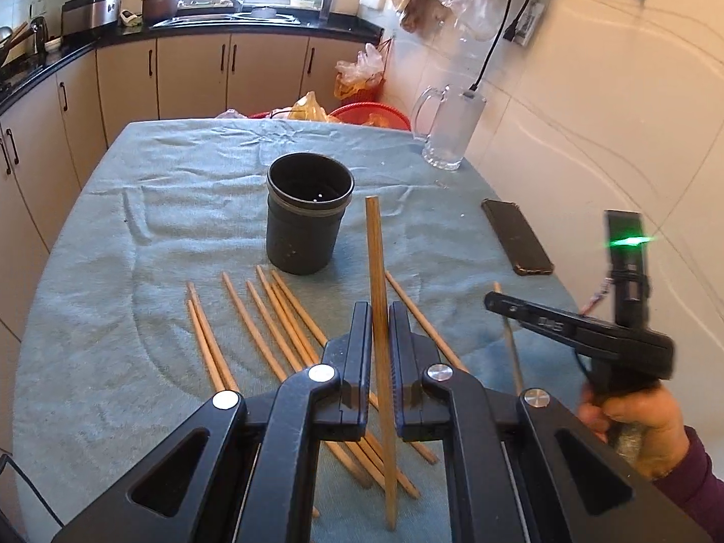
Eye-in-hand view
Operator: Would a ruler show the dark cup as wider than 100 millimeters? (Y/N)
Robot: N.
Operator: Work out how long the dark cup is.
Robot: ~123 millimeters.
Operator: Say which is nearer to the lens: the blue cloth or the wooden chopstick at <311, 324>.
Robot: The wooden chopstick.
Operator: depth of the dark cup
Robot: ~315 millimeters.
